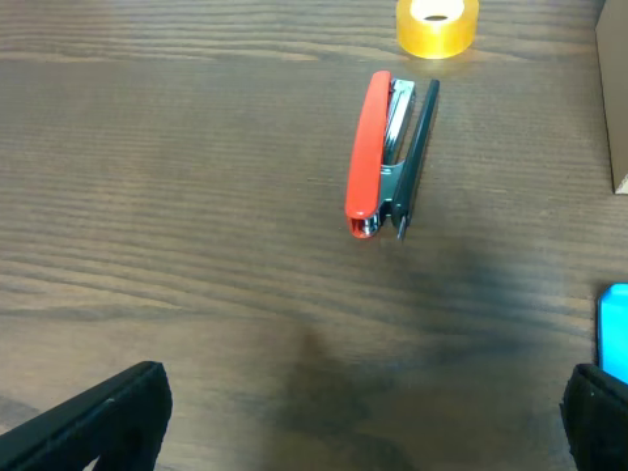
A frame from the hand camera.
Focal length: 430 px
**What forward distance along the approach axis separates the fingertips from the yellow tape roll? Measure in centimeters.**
~21.4 centimetres

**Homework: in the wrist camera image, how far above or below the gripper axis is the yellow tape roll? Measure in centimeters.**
up by 7.6 centimetres

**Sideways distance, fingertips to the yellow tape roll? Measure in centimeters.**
right by 4.4 centimetres

